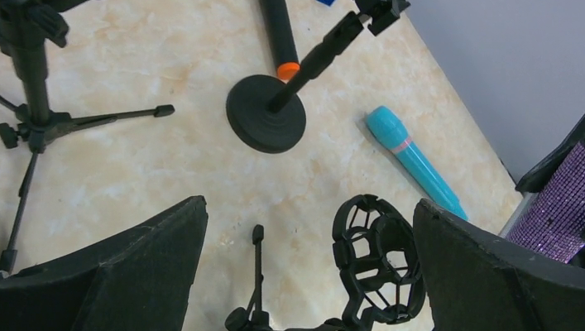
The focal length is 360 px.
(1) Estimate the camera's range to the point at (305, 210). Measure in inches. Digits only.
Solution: 17.9
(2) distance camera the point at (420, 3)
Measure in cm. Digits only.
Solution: 77.7
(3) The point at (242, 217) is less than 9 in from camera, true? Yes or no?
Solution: no
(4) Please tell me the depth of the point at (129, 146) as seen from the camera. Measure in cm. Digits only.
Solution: 37.9
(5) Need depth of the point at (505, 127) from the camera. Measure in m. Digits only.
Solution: 0.754
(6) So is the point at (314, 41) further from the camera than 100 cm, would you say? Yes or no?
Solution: no
